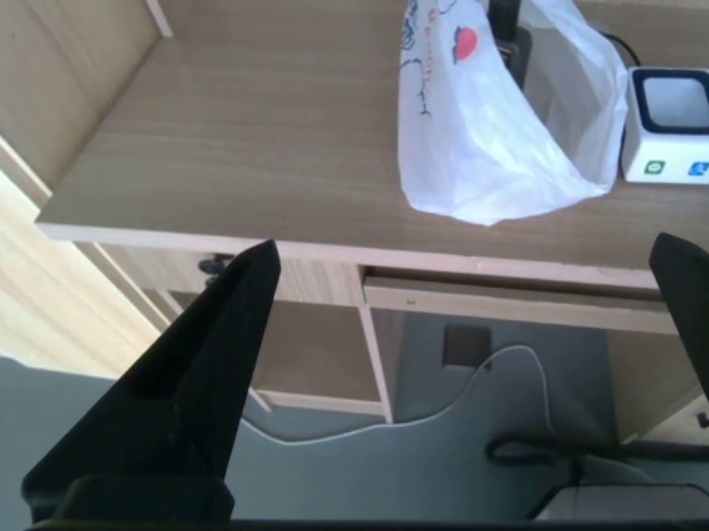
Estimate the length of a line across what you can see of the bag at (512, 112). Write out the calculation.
Physical span ≈ 20.7 cm
Edge pixels: (399, 112), (625, 112)
Span in pixels = 625 − 399 = 226 px
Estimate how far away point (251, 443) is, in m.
1.04
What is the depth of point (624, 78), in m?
0.43
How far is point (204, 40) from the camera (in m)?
0.64
